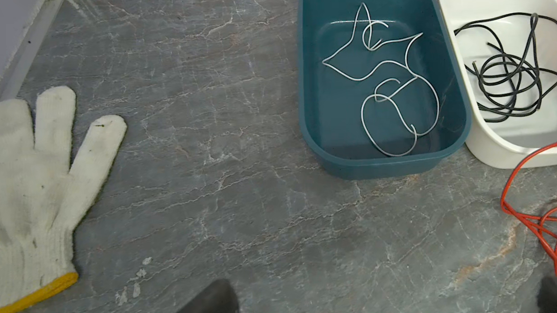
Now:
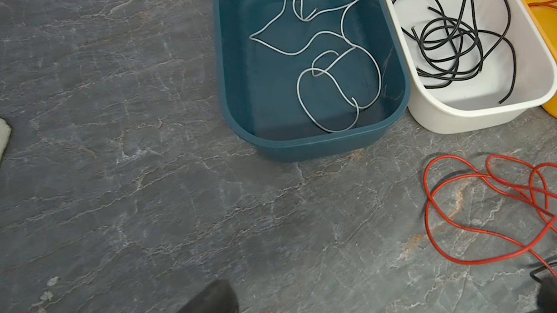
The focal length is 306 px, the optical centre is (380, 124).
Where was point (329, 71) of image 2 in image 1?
[392, 98]
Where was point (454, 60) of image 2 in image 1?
[512, 96]
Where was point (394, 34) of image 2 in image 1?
[456, 67]
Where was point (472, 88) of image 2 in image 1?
[529, 125]
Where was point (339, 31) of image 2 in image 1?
[402, 61]
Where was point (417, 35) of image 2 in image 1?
[478, 70]
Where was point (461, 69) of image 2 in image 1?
[518, 106]
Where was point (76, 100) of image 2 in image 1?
[176, 106]
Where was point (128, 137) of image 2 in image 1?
[214, 142]
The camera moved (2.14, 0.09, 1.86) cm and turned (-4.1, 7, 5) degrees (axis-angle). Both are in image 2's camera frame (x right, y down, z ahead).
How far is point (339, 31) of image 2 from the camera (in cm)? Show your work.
Same point in image 1: (402, 61)
Lens distortion: small, but non-square pixels can throw off triangulation
Estimated depth ≈ 37.6 cm
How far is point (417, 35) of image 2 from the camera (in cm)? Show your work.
Same point in image 1: (478, 70)
Lens distortion: small, but non-square pixels can throw off triangulation
Estimated depth ≈ 39.7 cm
